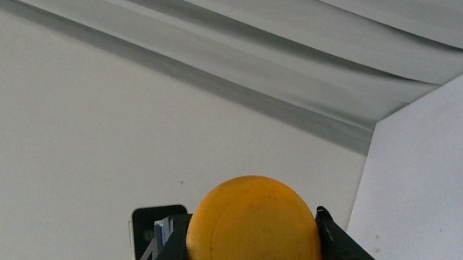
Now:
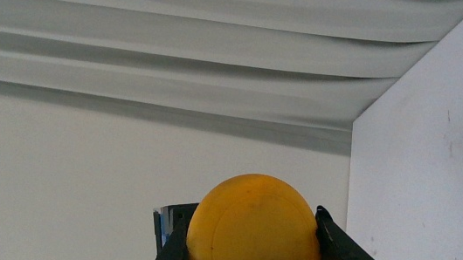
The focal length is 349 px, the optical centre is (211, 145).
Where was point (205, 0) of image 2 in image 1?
out of view
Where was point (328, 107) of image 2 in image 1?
[358, 102]
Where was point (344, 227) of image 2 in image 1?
[346, 225]
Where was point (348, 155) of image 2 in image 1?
[364, 154]
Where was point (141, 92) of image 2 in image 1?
[177, 48]
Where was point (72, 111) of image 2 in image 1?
[101, 53]
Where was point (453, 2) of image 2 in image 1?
out of view
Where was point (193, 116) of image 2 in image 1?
[221, 84]
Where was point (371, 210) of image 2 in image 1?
[381, 210]
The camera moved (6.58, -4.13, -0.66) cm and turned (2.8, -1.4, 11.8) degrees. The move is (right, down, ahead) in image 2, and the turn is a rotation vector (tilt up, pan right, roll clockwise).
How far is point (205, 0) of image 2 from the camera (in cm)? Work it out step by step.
Same point in image 1: out of view, so can't triangulate
Depth by eye: about 49.9 cm
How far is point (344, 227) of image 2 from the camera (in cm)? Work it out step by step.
Same point in image 1: (346, 225)
Lens distortion: small
Corrected for the turn = (346, 225) rotated by (-2.8, 1.4, -11.8) degrees = (373, 213)
Parallax in x = 373 - 344 = 29 px
Pixels from centre = 373 - 211 = 162 px
Depth = (focal length * move right - pixels from centre * move ahead) / parallax = (349 * 6.58 - 162 * (-0.66)) / 29 = (2296.42 - (-106.92)) / 29 = 2403.34 / 29 = 82.9 cm
